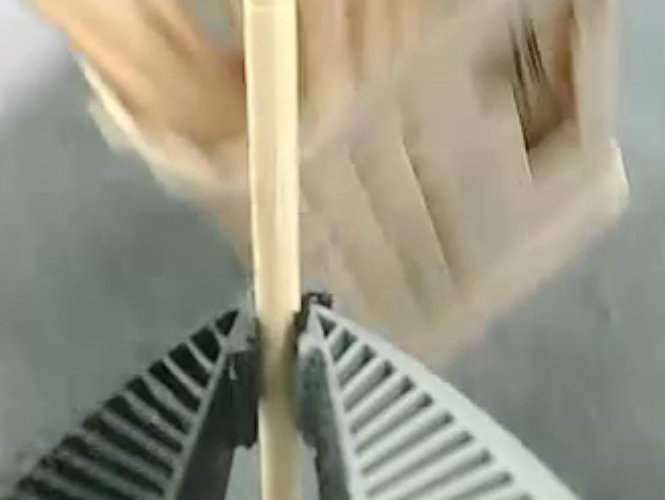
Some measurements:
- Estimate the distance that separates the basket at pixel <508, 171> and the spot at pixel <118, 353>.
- about 19.0 centimeters
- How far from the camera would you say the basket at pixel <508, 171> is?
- about 29.6 centimeters
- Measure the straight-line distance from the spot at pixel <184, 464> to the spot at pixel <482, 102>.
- about 18.6 centimeters
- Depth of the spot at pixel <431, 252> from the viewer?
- about 30.1 centimeters
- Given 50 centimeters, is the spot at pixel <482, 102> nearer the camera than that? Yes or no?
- yes
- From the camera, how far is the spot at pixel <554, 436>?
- about 32.4 centimeters
